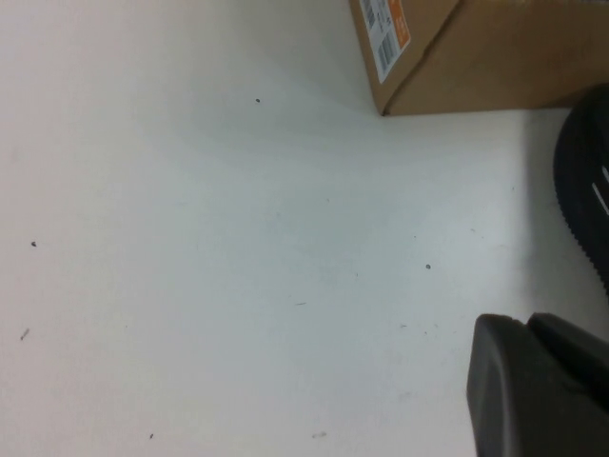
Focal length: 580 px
### Tell me how far into the scene the orange-and-white label sits, measured from the camera.
~387 millimeters

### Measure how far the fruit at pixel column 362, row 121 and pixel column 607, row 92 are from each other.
no fruit visible

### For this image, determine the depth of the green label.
no green label in this image

### Which object has the greater depth, pixel column 239, row 85 or pixel column 163, row 405?
pixel column 239, row 85

